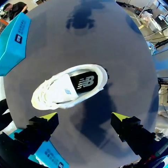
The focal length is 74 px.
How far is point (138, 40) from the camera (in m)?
0.242
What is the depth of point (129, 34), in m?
0.244
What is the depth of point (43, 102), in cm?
18.3
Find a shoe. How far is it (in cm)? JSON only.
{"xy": [68, 87], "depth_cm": 17.8}
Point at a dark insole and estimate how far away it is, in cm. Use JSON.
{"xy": [85, 82], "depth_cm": 22.2}
